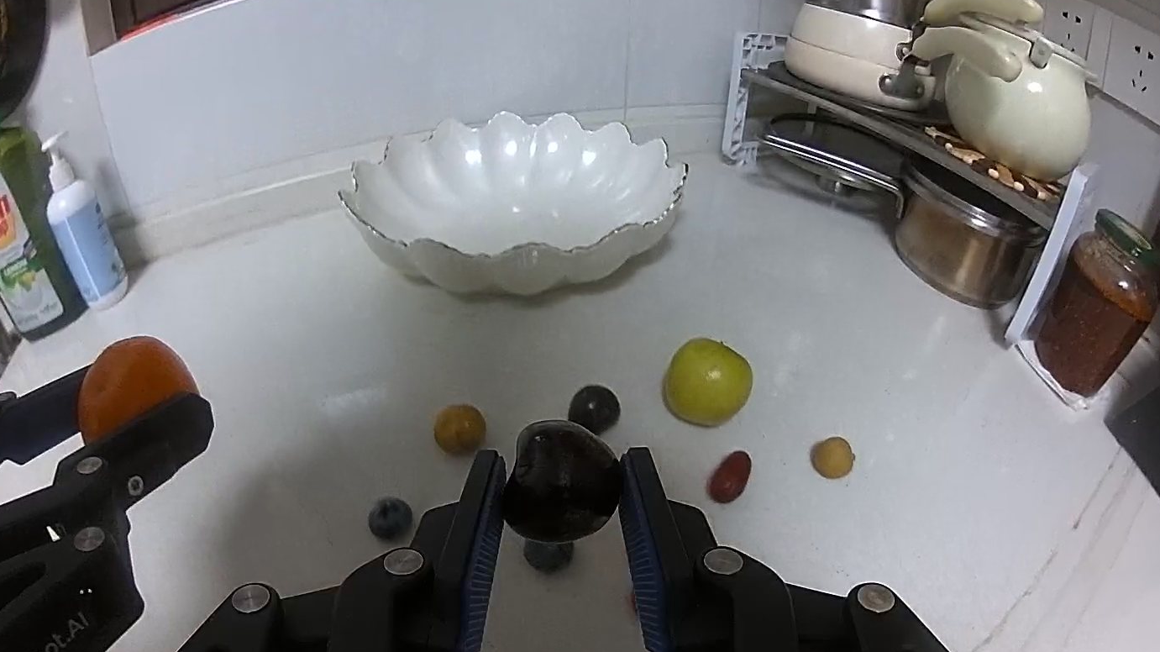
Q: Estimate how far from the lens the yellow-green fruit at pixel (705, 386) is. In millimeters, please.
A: 264
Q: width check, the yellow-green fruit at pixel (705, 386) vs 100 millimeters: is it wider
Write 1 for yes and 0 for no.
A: 0
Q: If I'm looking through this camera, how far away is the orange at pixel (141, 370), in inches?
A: 4.3
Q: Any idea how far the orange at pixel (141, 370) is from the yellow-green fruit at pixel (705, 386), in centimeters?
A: 24.8
